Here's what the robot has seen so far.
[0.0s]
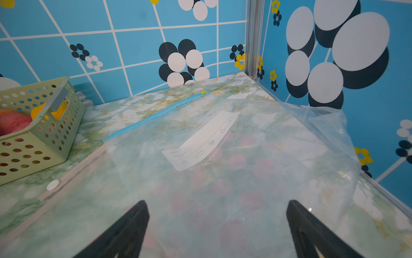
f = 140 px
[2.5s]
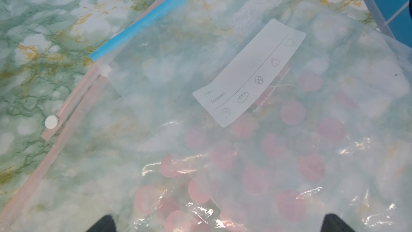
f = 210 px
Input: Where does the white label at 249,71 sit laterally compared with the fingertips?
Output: Laterally, the white label at 249,71 lies away from the gripper tips by 4.6 cm right.
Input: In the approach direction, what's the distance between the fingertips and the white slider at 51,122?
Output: Looking down the gripper's axis, the fingertips are behind the white slider at 51,122 by 17.0 cm.
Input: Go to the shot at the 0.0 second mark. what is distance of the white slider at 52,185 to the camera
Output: Measured from the camera, the white slider at 52,185 is 24.0 cm away.
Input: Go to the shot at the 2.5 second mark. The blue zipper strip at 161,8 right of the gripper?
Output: no
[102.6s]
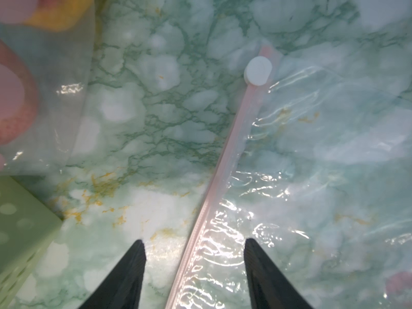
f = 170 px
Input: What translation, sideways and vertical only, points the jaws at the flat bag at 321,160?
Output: Aiming the tool tip at the flat bag at 321,160 without moving forward requires 9.0 cm right and 2.9 cm up.
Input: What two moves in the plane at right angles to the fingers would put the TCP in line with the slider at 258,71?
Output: The sideways and vertical offset from the gripper's axis to the slider at 258,71 is 4.4 cm right and 8.1 cm up.
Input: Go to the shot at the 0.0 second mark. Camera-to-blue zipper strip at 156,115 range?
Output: Seen from the camera, the blue zipper strip at 156,115 lies at a depth of 35.4 cm.
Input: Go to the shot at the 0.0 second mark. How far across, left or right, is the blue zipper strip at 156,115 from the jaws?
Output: In the left-right direction, the blue zipper strip at 156,115 is displaced from the claw by 14.4 cm left.
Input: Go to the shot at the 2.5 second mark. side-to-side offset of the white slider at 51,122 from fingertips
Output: Measured sideways from the fingers, the position of the white slider at 51,122 is 21.0 cm left.
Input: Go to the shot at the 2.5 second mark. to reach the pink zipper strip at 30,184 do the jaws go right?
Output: no
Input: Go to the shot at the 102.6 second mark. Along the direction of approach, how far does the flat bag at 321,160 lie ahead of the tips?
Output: Only counting the approach direction, the flat bag at 321,160 is forward of the fingertip plane by 4.3 cm.
